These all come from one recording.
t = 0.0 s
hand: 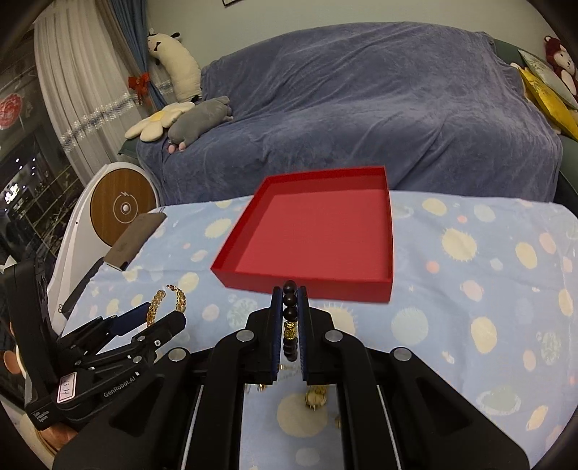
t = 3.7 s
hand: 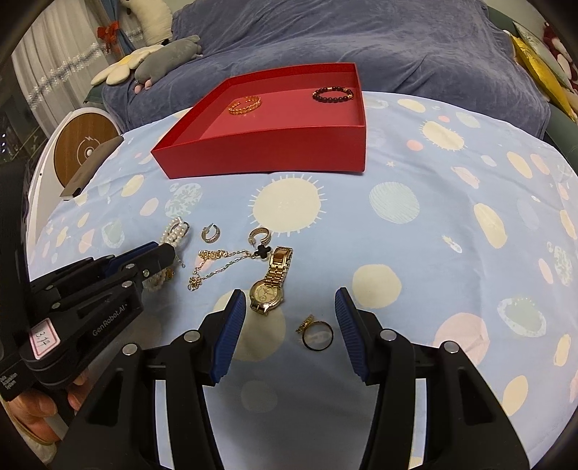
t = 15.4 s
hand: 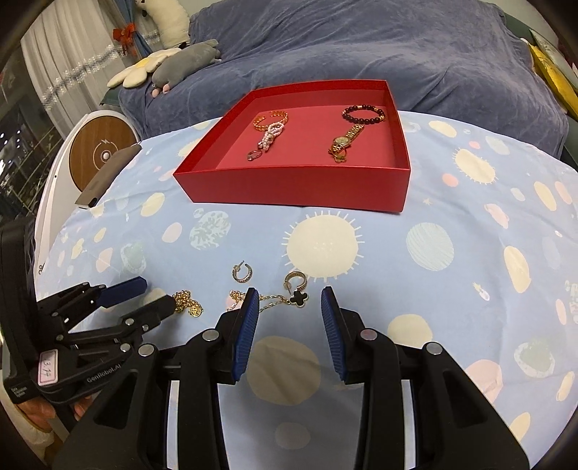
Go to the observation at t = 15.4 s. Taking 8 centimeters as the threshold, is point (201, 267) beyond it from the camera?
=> yes
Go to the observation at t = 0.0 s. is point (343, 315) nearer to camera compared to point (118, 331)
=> no
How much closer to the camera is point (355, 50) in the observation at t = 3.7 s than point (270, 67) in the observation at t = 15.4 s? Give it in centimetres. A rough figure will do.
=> 12
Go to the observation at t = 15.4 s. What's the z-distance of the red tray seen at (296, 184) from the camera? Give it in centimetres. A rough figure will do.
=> 19
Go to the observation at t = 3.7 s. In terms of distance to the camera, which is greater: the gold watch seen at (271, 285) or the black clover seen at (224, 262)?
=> black clover
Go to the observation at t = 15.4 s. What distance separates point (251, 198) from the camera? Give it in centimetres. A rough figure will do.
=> 22
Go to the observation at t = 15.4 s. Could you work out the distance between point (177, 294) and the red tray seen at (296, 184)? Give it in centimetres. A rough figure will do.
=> 15
